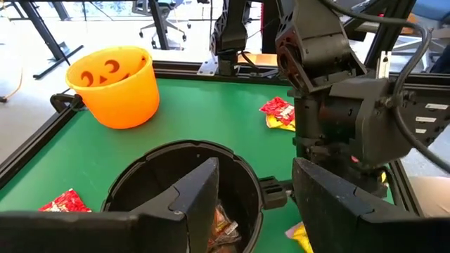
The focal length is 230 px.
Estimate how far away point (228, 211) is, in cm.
33.3
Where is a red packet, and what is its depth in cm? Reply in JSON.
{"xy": [277, 107], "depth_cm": 51.4}
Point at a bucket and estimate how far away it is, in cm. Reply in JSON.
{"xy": [110, 76], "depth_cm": 55.6}
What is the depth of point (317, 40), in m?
0.234
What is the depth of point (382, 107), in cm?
18.3
